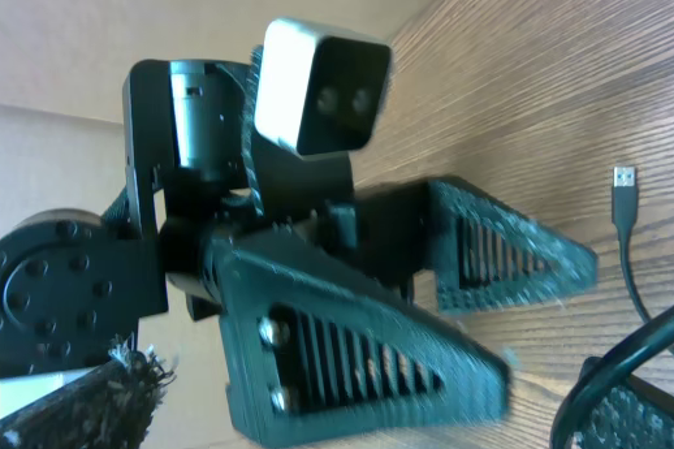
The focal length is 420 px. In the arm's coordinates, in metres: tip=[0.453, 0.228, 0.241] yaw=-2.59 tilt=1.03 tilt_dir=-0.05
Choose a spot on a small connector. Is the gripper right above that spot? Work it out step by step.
Small connector: at (623, 172)
Going straight down, the gripper lands at: (412, 368)
Offset right in the picture ≈ -0.051 m, after correcting for the viewing angle (in raw pixels, the point is right of the landing spot)
Offset up in the picture ≈ 0.084 m
Picture right, in the arm's axes = (cos(yaw), sin(yaw)) = (cos(-2.59), sin(-2.59)) = (-0.852, -0.524)
Picture up, in the arm's axes = (-sin(yaw), cos(yaw)) = (0.524, -0.852)
Move = offset right × picture right + offset up × picture up = -0.051 × (-0.852, -0.524) + 0.084 × (0.524, -0.852) = (0.087, -0.045) m
New position = tip + move = (0.453, 0.228) + (0.087, -0.045) = (0.540, 0.183) m
Distance to move = √(0.087² + (-0.045)²) = 0.098 m
Lined up (within 0.02 m)? 0.098 ≥ 0.02, so no
